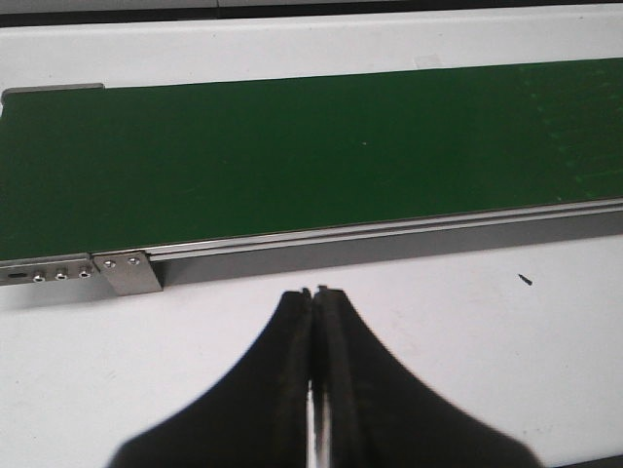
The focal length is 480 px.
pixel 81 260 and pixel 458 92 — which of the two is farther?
pixel 458 92

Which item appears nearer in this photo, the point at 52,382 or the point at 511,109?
the point at 52,382

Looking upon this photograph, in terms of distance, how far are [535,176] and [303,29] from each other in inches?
12.11

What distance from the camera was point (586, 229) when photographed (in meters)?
0.437

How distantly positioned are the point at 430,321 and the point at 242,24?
0.379 metres

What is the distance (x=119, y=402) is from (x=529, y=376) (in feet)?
0.988

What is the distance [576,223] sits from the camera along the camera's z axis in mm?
439

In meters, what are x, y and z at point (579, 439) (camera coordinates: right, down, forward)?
(0.192, 0.163, 0.346)

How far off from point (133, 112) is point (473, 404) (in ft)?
1.119

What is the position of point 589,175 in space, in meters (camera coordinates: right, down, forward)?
(0.217, -0.029, 0.378)

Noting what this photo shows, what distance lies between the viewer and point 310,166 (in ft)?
1.201

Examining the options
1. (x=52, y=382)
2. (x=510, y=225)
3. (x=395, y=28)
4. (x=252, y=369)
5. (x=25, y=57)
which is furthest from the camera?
(x=395, y=28)

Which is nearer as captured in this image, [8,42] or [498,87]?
[498,87]

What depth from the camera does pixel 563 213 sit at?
1.230 ft

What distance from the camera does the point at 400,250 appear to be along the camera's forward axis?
1.357ft

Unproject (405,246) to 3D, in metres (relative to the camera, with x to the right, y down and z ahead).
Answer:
(0.081, 0.029, 0.416)

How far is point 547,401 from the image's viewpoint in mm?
357

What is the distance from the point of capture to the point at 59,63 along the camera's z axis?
491 millimetres

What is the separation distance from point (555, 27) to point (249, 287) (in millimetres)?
479

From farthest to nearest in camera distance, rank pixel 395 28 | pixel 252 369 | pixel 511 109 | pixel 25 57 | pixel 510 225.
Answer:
pixel 395 28, pixel 25 57, pixel 510 225, pixel 511 109, pixel 252 369

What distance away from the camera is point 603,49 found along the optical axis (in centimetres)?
56.0

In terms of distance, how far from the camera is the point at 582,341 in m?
0.382

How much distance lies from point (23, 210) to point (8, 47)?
0.266 meters
